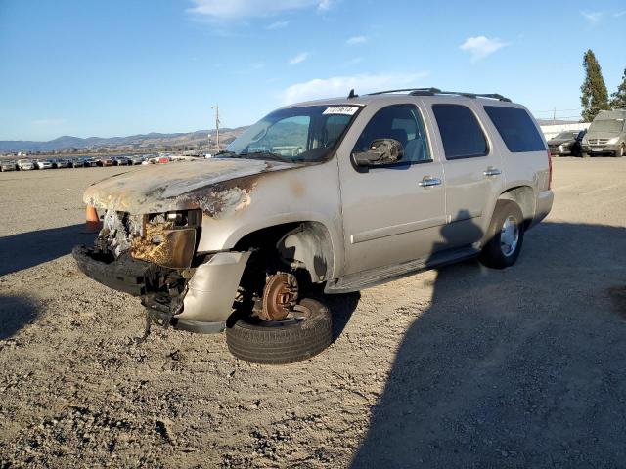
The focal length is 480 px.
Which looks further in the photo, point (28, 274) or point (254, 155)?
point (28, 274)

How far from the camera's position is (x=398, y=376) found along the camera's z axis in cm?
329

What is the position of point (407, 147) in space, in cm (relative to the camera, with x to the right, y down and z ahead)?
(89, -82, 452)

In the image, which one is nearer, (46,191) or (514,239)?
(514,239)

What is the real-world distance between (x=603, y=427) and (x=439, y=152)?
2.75 meters

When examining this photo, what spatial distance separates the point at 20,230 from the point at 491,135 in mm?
8085

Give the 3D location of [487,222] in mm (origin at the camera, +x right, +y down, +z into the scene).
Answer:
(1906, -133, 5234)

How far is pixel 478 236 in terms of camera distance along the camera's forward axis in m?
5.20

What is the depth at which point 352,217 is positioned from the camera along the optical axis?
3.85 m

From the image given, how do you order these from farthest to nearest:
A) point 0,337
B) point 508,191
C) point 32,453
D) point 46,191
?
point 46,191 → point 508,191 → point 0,337 → point 32,453

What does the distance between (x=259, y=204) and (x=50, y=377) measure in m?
1.89

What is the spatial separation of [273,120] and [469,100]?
2.21 metres

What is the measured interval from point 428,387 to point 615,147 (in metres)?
27.1

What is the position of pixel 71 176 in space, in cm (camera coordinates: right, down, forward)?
(-1321, -319, 2628)

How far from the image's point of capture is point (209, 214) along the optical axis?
10.2 feet

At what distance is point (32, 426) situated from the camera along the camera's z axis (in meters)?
2.77

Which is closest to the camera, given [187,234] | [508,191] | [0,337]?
[187,234]

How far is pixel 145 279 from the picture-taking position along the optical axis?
10.6 feet

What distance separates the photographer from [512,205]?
18.4ft

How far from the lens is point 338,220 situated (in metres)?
3.75

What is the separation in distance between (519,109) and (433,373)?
4146 mm

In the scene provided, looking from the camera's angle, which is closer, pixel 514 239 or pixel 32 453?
pixel 32 453

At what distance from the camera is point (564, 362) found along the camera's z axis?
3.43m
